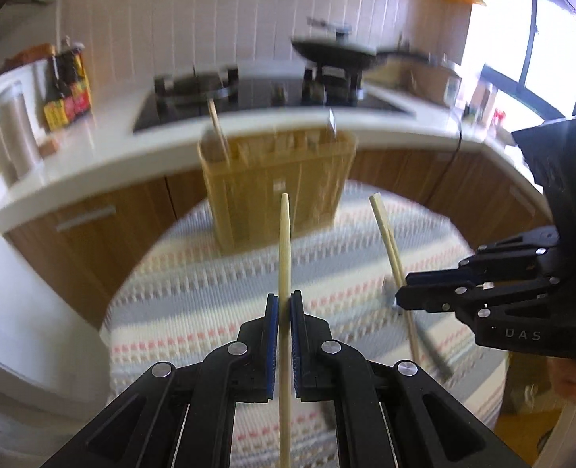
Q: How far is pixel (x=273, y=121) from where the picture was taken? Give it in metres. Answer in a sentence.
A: It's 0.400 m away.
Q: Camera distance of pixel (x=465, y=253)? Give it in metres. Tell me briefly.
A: 0.382 m, roughly.
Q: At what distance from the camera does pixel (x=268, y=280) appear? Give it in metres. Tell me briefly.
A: Around 0.314 m.
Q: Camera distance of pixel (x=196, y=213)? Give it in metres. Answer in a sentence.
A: Pixel (x=196, y=213) sits about 0.382 m away.
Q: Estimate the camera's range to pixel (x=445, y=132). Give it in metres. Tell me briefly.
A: Roughly 0.561 m.
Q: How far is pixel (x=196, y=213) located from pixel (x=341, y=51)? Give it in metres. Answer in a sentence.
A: I'd say 0.555 m.
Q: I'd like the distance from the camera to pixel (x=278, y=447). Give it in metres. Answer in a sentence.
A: It's roughly 0.179 m from the lens.
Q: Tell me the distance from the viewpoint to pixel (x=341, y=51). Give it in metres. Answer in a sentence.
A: Pixel (x=341, y=51) sits about 0.508 m away.
